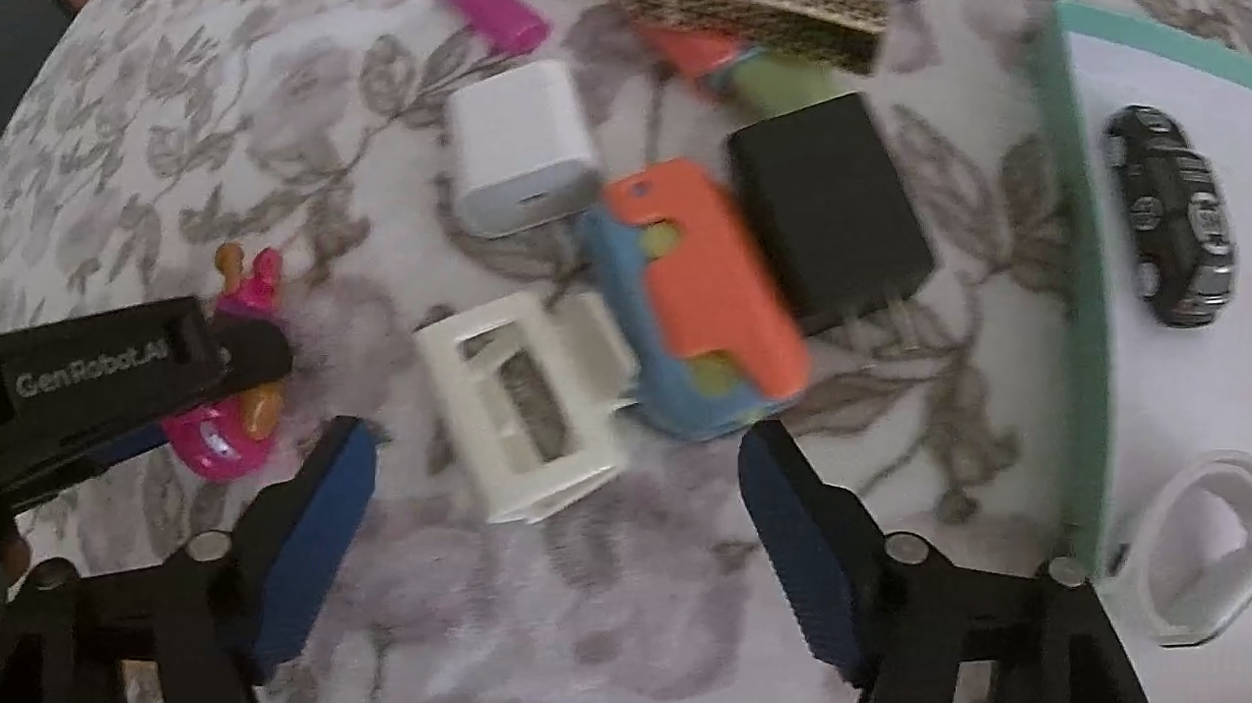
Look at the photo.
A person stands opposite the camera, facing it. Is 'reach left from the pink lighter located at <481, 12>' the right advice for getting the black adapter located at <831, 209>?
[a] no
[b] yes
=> [b] yes
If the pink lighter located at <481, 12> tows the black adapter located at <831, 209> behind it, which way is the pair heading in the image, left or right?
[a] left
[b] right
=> [a] left
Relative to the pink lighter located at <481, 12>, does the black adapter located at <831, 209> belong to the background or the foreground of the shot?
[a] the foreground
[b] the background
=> [a] the foreground
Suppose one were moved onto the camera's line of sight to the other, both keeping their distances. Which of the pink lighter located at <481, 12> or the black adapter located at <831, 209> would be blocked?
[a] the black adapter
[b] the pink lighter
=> [b] the pink lighter
